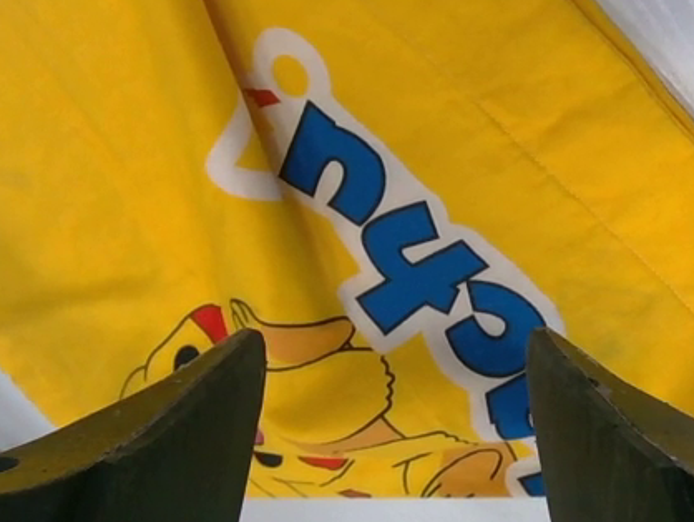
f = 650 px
Pixel (15, 343) lies at roughly 47.6 centimetres from the camera.
Pixel (201, 122) appears at a camera distance of 25.1 centimetres.
The camera sees pixel (4, 423) at a depth of 58.5 centimetres.
Weighing pixel (507, 414) against pixel (234, 183) for camera distance, the nearer is pixel (234, 183).
